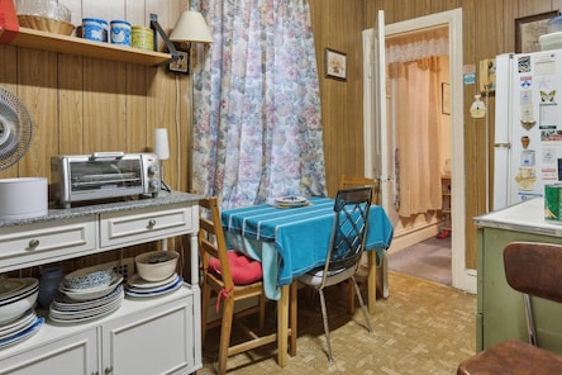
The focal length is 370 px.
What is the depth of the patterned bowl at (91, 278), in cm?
158.5
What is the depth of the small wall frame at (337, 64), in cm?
334.2
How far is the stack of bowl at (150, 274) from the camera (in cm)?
179.2
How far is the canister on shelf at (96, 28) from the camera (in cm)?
179.4
